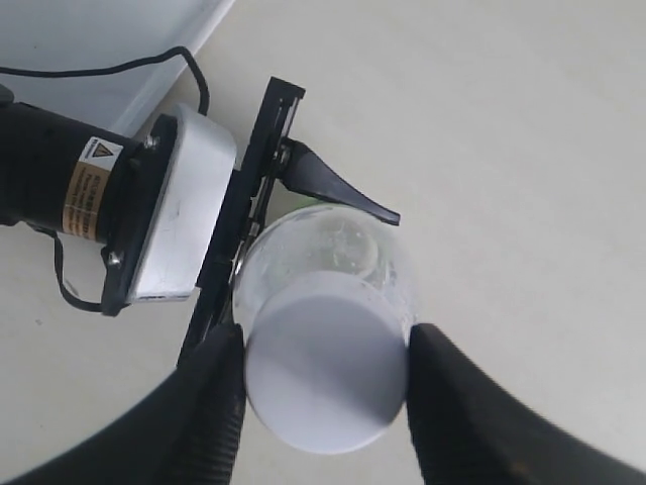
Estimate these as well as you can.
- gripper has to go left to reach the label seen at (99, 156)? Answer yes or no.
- Yes.
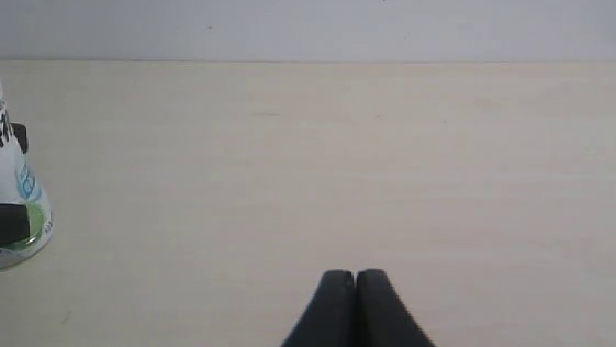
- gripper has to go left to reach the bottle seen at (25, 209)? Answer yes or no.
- Yes.
